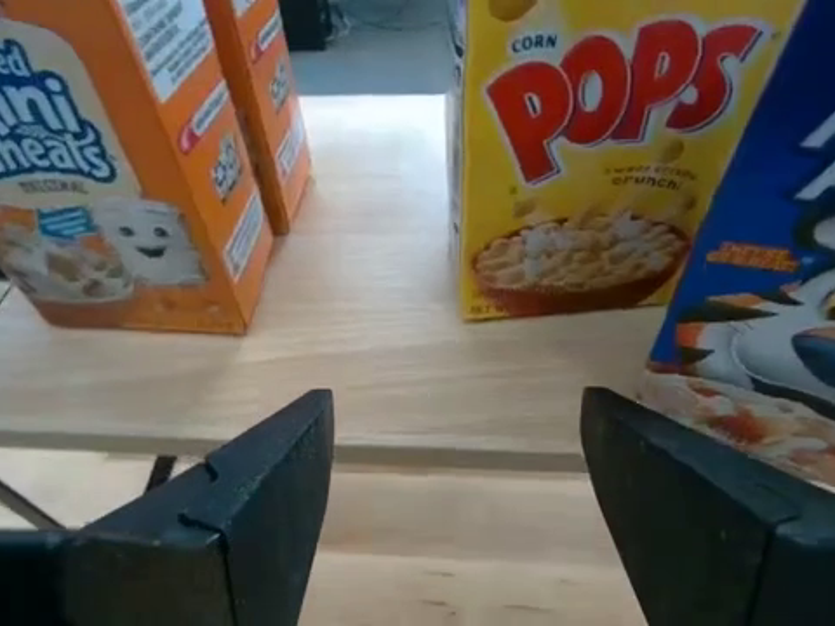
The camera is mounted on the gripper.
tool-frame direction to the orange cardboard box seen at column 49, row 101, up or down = up
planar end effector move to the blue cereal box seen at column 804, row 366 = right by 8 centimeters, then up by 0 centimeters
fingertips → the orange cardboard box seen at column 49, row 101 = 12 centimeters
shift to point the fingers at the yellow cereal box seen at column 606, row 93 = right by 3 centimeters, then up by 6 centimeters
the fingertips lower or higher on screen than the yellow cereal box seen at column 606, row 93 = lower
